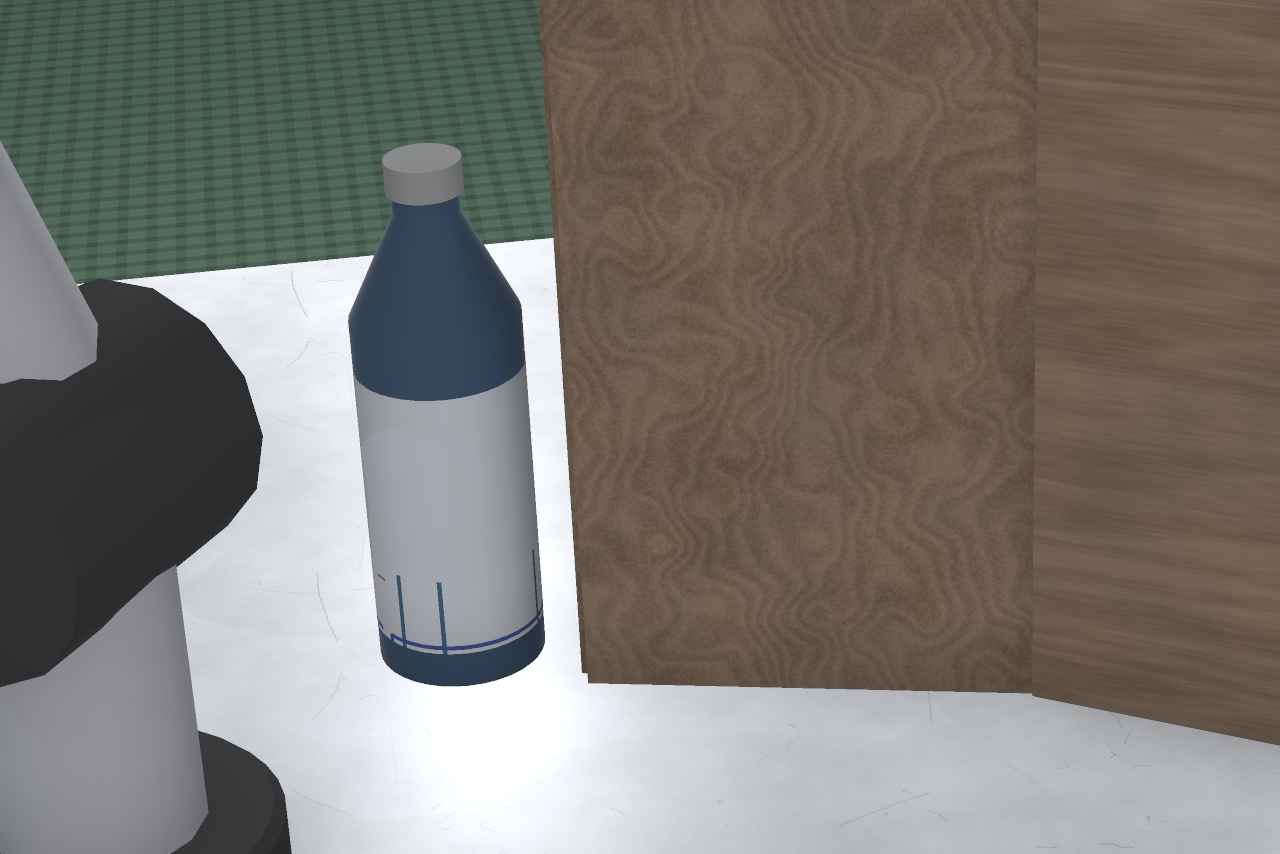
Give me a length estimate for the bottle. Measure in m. Around 0.2 m.
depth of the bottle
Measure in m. Around 1.2 m.
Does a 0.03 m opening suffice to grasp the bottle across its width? No.
